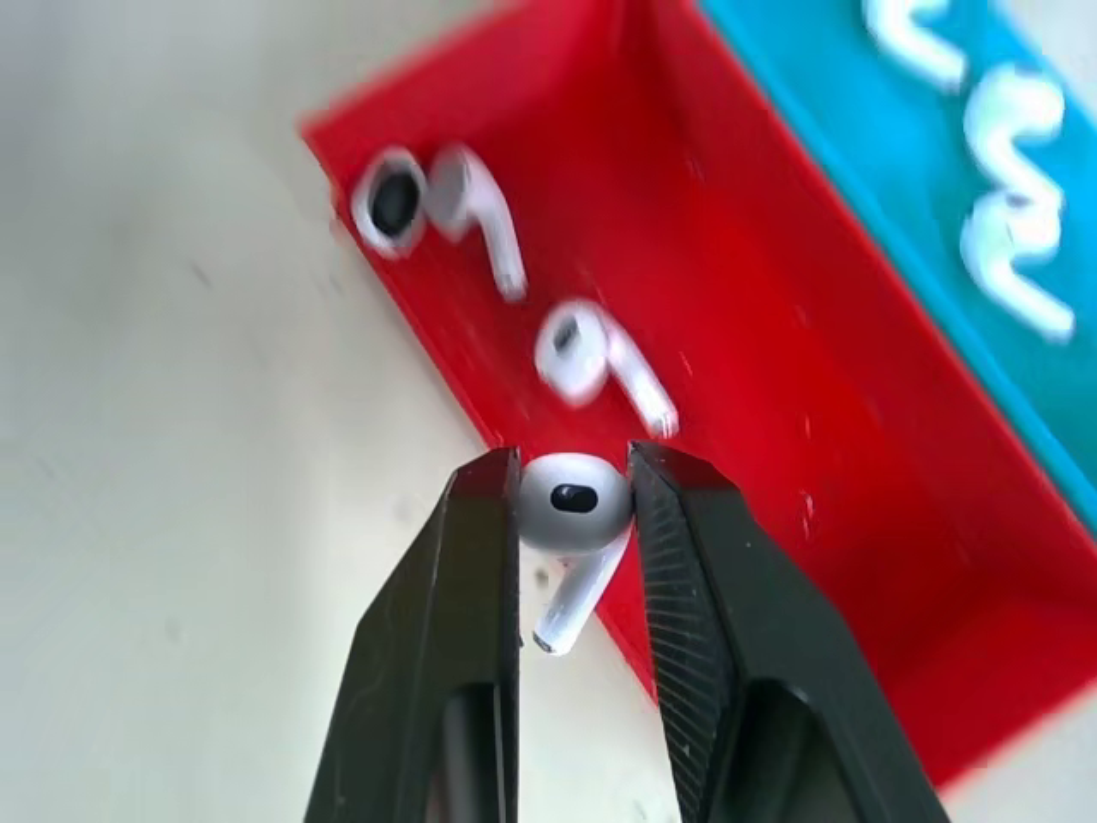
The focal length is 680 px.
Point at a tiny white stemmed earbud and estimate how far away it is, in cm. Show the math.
Pixel: (585, 343)
Opposite edges: (580, 405), (637, 348)
Span in pixels = √((637 − 580)² + (405 − 348)²) = 81 px
Physical span ≈ 1.9 cm
Distance from the camera = focal length × physical span ÷ span in pixels = 680 × 1.9 ÷ 81 = 16.0 cm
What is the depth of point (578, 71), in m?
0.171
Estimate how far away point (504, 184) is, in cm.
17.0
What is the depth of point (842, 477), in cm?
16.3
